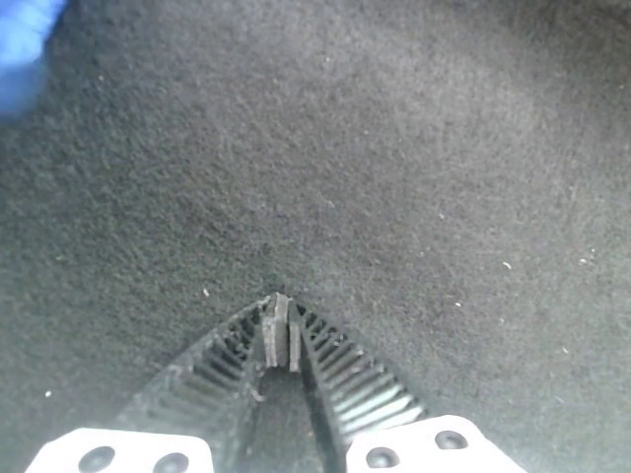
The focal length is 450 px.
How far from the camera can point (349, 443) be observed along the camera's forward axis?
7.9cm

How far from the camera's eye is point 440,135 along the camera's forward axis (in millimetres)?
122

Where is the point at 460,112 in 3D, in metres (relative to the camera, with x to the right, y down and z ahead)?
(0.041, -0.032, 0.121)

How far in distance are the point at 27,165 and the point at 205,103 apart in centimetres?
5.1

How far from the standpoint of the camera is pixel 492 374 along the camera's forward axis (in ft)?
0.429

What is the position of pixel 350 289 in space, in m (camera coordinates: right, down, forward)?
(0.011, 0.017, 0.127)

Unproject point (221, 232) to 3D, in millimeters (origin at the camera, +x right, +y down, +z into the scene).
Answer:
(-25, 1, 124)

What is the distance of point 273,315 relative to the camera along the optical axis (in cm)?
11.5

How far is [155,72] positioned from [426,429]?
0.347ft

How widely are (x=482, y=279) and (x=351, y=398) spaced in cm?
6.0

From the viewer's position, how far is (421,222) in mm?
125

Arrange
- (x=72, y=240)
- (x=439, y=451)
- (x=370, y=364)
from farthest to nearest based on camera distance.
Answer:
(x=72, y=240) > (x=370, y=364) > (x=439, y=451)

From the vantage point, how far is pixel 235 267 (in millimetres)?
125

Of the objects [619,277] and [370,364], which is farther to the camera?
[619,277]

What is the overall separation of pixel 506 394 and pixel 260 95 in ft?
0.362

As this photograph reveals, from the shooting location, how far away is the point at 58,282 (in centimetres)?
12.4

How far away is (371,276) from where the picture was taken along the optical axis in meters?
0.127

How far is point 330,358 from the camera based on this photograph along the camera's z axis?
0.099 m

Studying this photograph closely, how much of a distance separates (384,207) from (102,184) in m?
0.077

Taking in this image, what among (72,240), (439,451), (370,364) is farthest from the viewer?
(72,240)

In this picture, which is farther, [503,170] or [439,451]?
[503,170]

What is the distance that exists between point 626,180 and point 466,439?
95 millimetres
